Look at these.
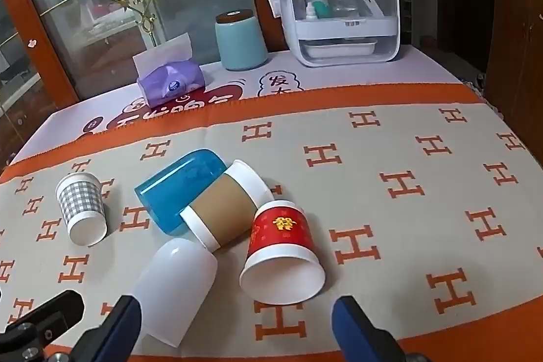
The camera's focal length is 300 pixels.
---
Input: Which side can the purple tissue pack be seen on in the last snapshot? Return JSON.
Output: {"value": "left"}
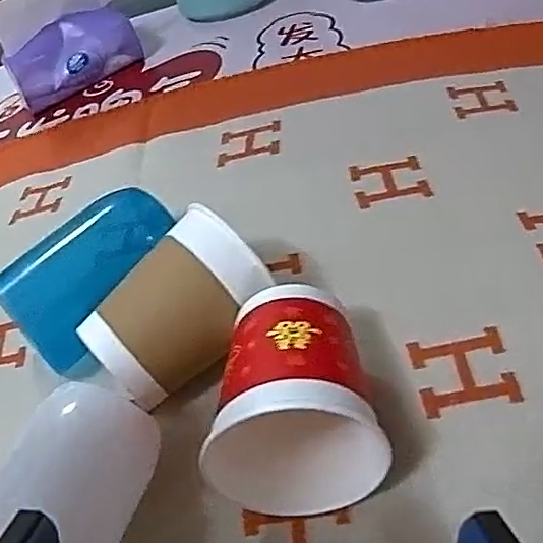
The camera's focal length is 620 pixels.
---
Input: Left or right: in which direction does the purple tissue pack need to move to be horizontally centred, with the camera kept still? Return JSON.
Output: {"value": "right"}
